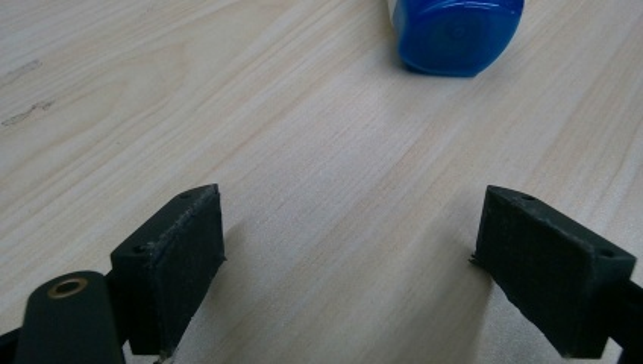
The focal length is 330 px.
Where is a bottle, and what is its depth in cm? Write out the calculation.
Position in the image: (454, 32)
Edge pixels: (398, 38), (510, 38)
Size in pixels = 510 − 398 = 112 px
True size ≈ 4.1 cm
Depth = focal length × true size ÷ size in pixels = 330 × 4.1 ÷ 112 = 12.1 cm
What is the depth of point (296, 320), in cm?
9.6
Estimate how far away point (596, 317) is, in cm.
6.3
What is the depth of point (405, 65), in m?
0.144
